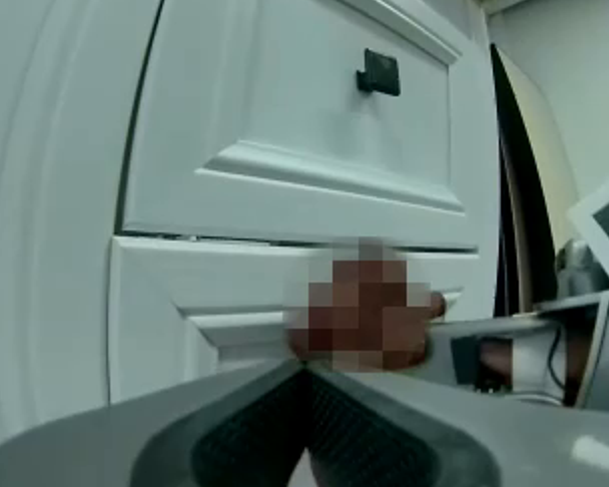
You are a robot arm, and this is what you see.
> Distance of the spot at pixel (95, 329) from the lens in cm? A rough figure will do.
The camera is separated from the spot at pixel (95, 329) by 11 cm.
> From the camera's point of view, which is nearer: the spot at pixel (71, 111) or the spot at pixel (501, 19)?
From the camera's viewpoint, the closer of the spot at pixel (71, 111) and the spot at pixel (501, 19) is the spot at pixel (71, 111).
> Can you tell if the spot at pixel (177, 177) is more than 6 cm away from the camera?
yes
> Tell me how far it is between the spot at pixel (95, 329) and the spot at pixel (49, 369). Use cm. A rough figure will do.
A straight line from the spot at pixel (95, 329) to the spot at pixel (49, 369) would be 3 cm long.
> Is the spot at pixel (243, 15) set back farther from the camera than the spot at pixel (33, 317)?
yes
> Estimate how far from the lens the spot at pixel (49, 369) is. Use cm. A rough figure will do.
Measured from the camera, the spot at pixel (49, 369) is 10 cm away.
